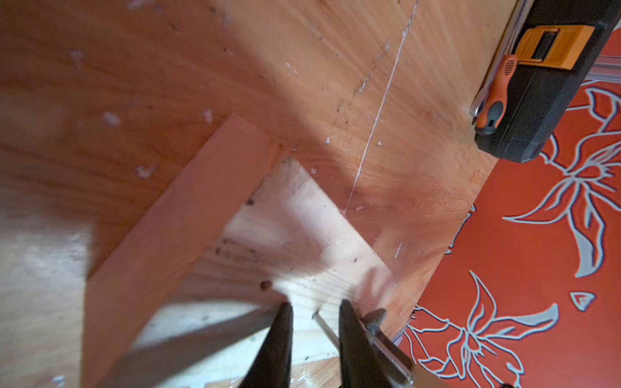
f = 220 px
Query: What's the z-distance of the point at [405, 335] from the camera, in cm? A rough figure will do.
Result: 75 cm
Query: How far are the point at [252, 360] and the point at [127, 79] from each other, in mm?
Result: 109 mm
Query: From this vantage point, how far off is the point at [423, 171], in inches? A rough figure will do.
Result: 10 in
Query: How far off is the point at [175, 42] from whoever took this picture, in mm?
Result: 66 mm
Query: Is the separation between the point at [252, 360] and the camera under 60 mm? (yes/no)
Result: no
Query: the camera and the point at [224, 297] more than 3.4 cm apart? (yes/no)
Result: yes
